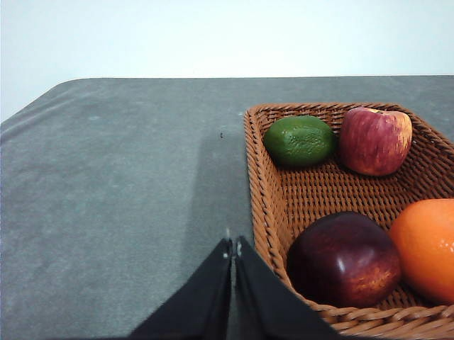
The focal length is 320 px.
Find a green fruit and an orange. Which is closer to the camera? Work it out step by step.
Green fruit: at (300, 141), depth ≈ 34.0 cm
Orange: at (421, 233), depth ≈ 20.9 cm
Depths: 20.9 < 34.0
Closer to the camera: orange
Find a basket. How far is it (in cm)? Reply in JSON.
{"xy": [289, 198], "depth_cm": 32.3}
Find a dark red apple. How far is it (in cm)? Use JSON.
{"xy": [342, 261], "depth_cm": 18.8}
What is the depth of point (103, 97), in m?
0.627
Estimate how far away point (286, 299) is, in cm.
8.2
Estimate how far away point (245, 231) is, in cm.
30.1
